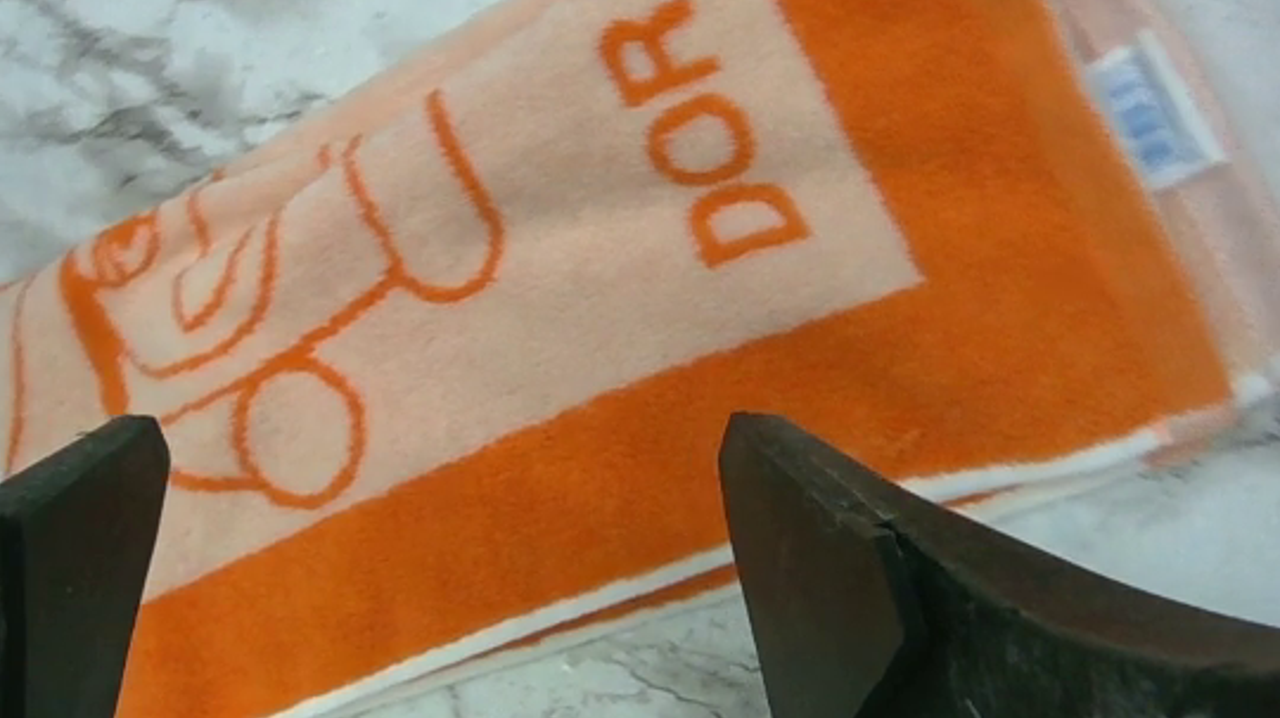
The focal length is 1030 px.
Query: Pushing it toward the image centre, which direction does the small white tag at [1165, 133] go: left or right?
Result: left
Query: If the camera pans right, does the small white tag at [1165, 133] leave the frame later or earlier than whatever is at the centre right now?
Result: later
